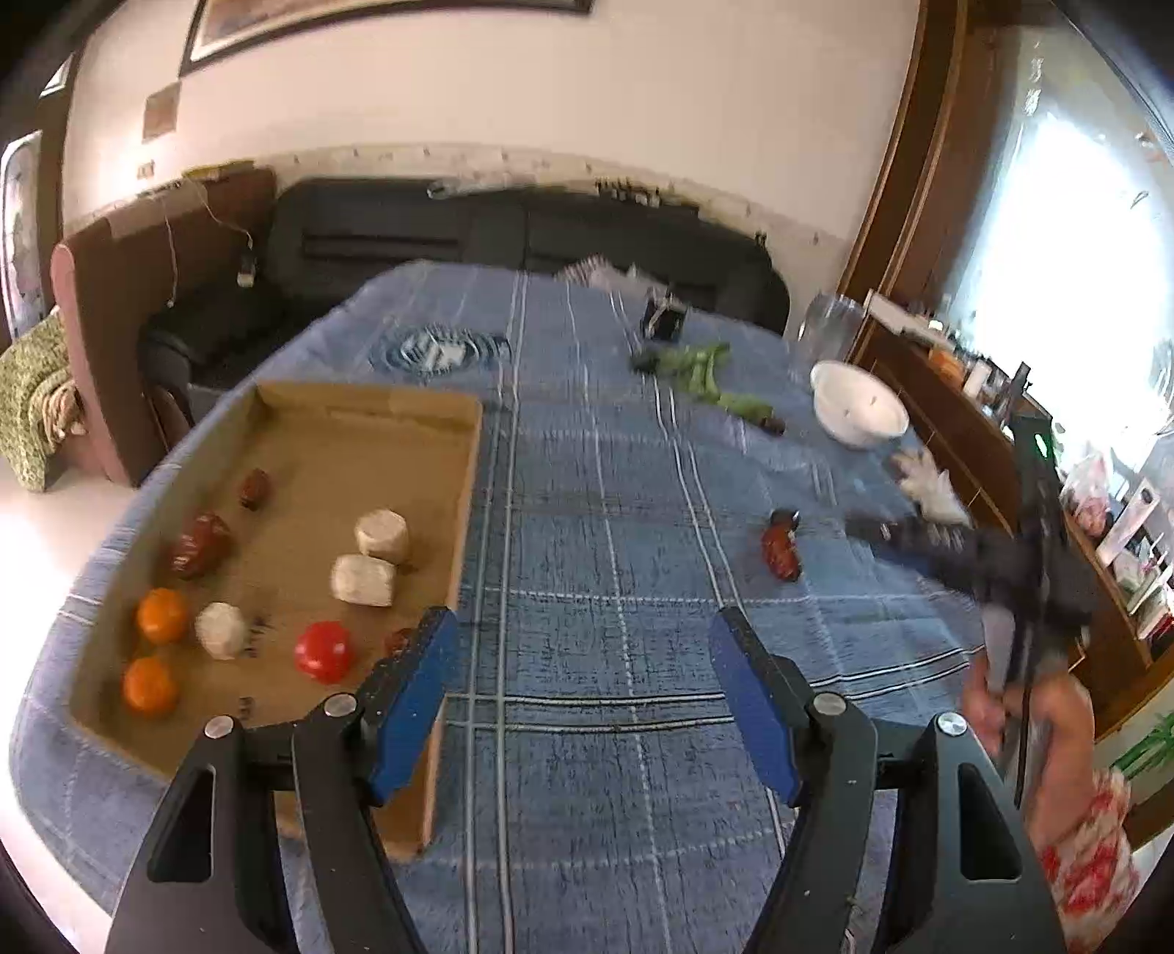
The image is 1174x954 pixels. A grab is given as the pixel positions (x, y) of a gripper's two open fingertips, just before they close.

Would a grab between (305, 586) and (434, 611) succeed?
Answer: Yes

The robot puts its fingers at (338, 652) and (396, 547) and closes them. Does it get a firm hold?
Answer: No

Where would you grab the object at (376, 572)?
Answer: [[315, 586], [424, 597]]

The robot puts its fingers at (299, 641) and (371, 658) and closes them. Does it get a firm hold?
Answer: Yes

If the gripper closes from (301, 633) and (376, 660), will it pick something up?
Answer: Yes

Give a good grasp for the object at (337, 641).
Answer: [[291, 649], [374, 670]]

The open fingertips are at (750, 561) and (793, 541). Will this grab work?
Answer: Yes

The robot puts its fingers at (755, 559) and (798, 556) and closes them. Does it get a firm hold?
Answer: Yes

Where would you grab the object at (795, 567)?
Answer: [[748, 518], [809, 600]]

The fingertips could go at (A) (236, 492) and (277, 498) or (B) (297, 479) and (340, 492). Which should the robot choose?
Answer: A

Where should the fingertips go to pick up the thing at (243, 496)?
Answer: [[236, 490], [276, 500]]

